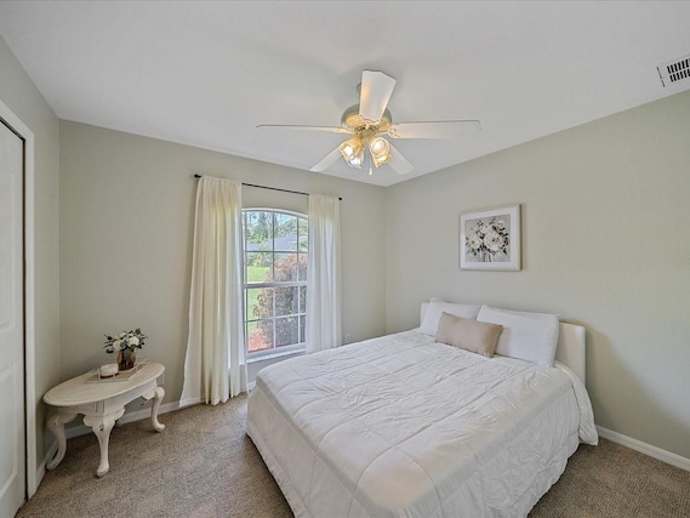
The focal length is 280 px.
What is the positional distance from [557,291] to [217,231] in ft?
10.8

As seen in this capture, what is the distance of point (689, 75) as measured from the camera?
5.70ft

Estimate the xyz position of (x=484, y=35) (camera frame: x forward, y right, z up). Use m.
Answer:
(1.42, 0.72, 1.14)

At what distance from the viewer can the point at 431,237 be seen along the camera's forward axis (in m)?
3.61

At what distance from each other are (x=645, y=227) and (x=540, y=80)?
4.53ft

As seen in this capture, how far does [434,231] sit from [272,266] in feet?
6.85

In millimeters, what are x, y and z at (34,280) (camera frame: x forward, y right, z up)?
(1788, -1967, -139)

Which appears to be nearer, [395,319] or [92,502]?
[92,502]

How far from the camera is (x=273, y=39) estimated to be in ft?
4.78

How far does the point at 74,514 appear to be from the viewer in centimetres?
158

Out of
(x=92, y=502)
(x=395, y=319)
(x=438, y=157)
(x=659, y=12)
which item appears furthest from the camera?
(x=395, y=319)

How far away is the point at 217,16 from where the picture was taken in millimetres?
1327

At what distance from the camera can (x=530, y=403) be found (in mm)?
1714

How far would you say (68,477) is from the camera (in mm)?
1848

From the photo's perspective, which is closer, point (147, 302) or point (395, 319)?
point (147, 302)

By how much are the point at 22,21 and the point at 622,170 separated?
385 centimetres

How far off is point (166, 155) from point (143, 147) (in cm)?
18

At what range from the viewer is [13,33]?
144 cm

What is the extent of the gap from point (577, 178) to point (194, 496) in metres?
3.68

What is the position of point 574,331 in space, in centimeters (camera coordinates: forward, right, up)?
(231, 191, -61)

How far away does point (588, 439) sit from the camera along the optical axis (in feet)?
6.73

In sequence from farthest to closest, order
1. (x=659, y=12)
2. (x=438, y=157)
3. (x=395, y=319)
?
(x=395, y=319) > (x=438, y=157) > (x=659, y=12)

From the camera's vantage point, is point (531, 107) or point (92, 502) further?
point (531, 107)
